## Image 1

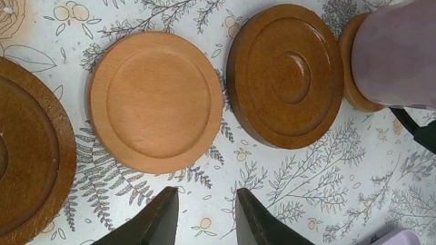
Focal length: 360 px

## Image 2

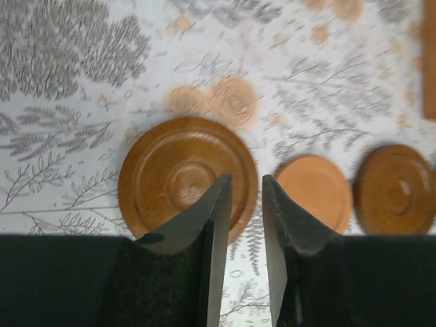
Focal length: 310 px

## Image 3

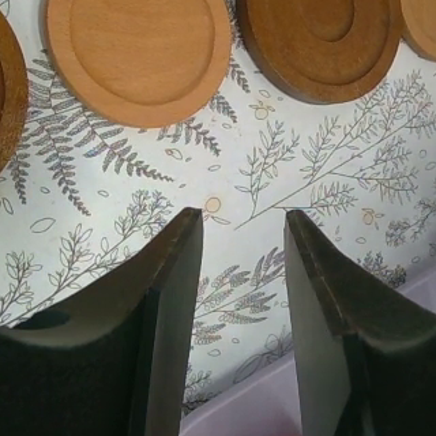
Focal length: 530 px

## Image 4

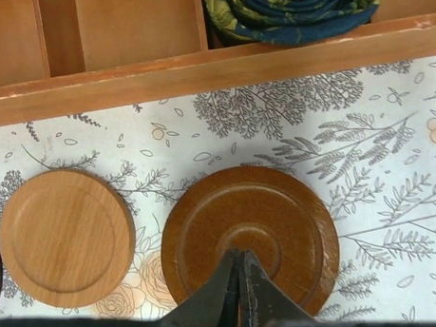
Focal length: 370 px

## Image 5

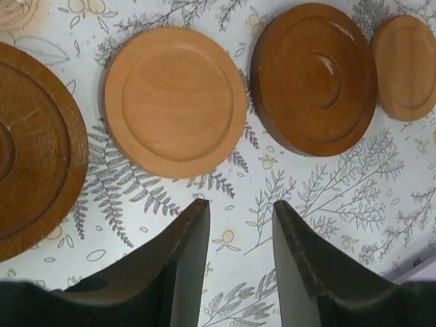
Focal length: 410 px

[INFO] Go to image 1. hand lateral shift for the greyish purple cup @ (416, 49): right 15 centimetres
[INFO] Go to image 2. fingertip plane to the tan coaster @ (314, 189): 7 centimetres
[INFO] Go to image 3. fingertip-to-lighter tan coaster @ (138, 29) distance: 13 centimetres
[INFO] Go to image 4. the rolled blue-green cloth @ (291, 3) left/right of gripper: right
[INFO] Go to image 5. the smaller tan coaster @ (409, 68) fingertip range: 26 centimetres
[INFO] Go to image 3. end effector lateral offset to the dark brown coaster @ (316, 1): right 4 centimetres
